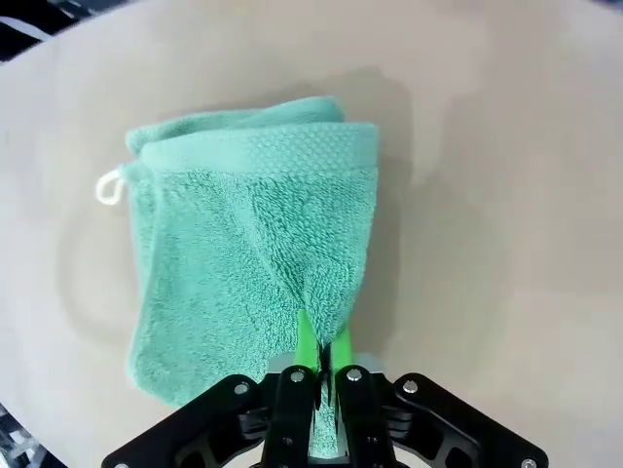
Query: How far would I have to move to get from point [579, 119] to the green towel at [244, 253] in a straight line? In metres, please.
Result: 0.20
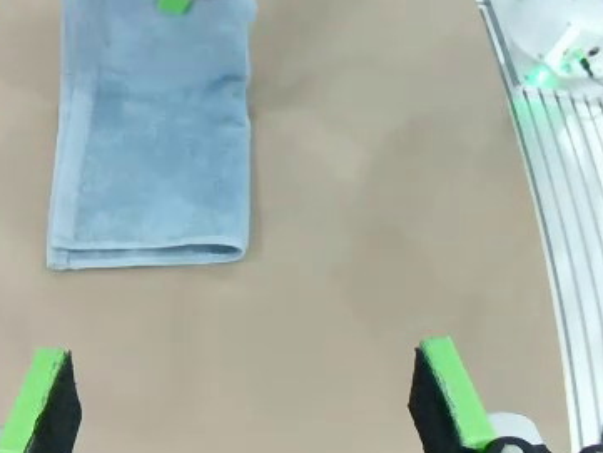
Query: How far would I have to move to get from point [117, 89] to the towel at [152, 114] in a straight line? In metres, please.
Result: 0.05
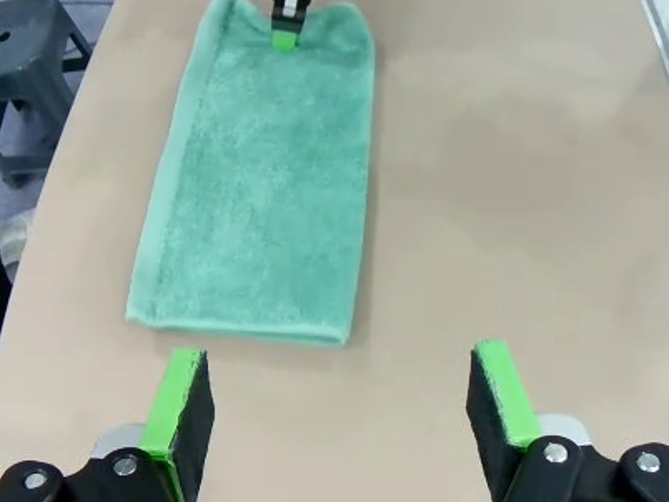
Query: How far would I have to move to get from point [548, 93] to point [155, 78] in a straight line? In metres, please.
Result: 0.38
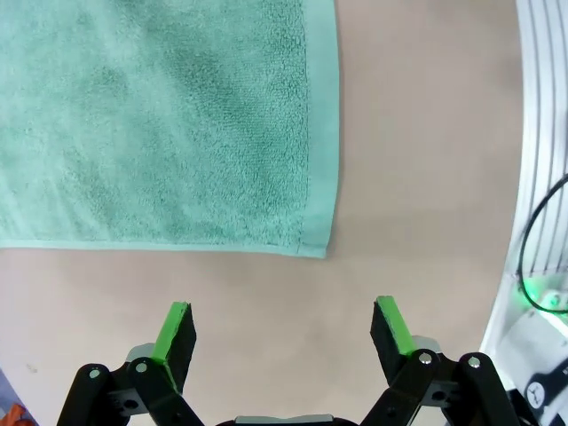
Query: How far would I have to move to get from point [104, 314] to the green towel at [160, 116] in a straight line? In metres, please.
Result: 0.17
